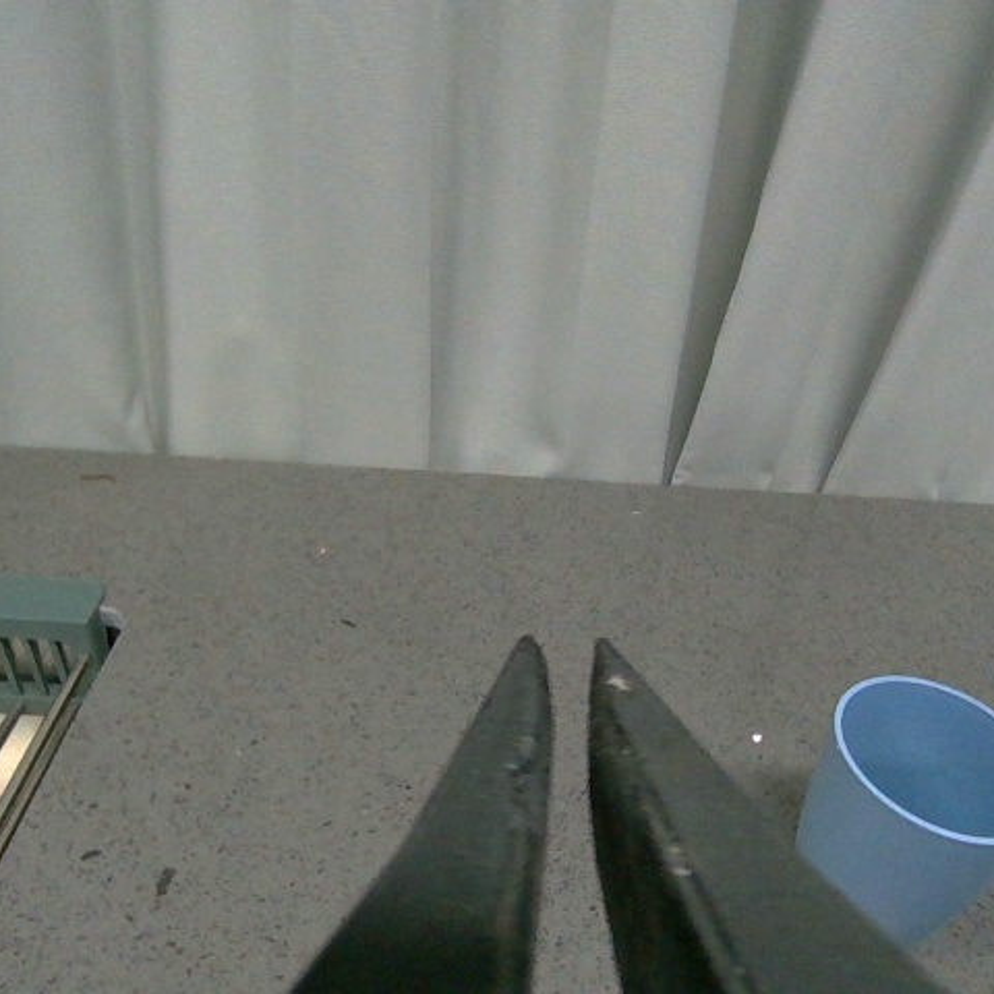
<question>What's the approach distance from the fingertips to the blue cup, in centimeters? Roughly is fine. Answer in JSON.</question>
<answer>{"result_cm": 17}</answer>
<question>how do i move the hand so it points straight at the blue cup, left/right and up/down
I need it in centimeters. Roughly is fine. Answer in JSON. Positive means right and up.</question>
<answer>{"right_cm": 19, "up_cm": -22}</answer>
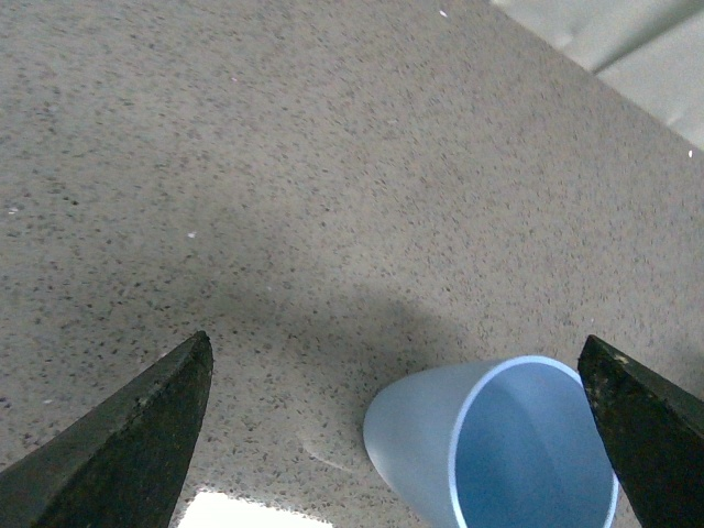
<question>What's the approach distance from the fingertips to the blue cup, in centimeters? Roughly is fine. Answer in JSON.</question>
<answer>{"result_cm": 6}</answer>
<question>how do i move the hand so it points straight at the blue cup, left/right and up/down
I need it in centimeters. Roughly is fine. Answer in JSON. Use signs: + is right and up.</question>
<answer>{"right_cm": 7, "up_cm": -10}</answer>
